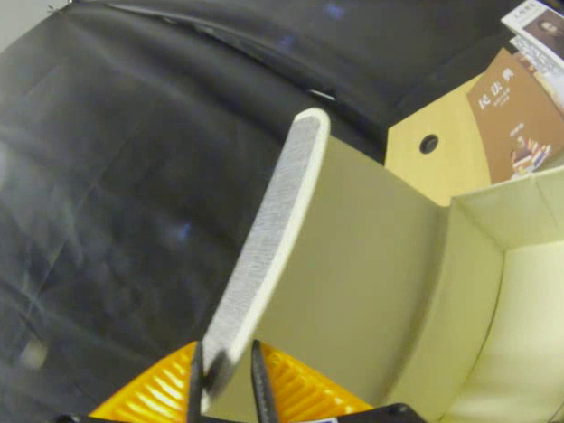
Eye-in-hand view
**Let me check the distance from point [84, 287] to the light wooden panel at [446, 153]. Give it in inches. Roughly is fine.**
34 inches.

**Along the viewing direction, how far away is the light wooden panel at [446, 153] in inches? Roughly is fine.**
21 inches.

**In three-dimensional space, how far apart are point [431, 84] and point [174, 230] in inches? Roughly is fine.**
33 inches.

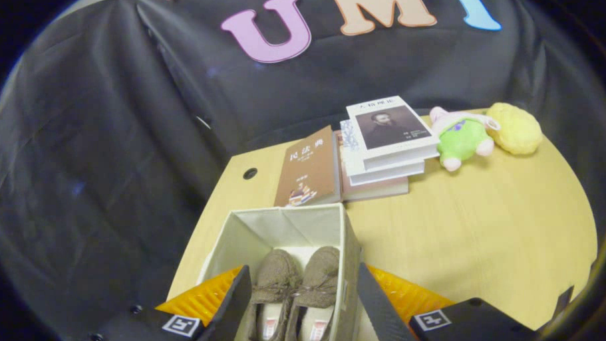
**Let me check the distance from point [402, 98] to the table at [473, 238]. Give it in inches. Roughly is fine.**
25 inches.

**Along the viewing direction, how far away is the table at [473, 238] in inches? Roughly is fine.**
12 inches.

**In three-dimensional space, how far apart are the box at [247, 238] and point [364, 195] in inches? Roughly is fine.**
10 inches.

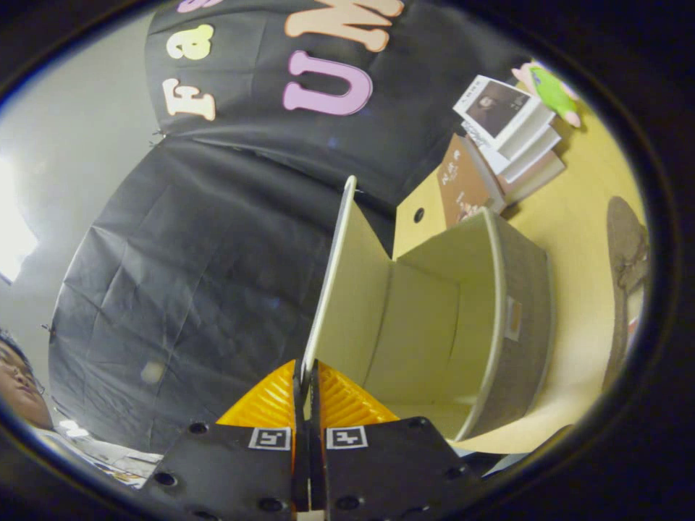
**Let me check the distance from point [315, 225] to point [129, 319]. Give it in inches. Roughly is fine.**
36 inches.

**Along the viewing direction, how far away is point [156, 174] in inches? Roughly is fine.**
35 inches.

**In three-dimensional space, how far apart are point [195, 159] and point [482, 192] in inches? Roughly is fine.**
48 inches.

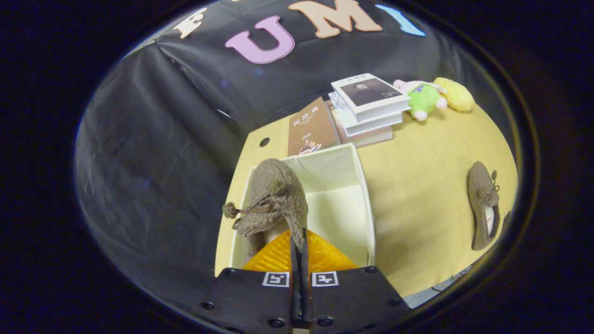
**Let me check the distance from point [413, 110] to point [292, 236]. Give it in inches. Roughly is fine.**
19 inches.

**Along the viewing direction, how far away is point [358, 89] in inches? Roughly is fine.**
15 inches.

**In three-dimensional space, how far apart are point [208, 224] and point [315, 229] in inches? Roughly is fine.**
21 inches.

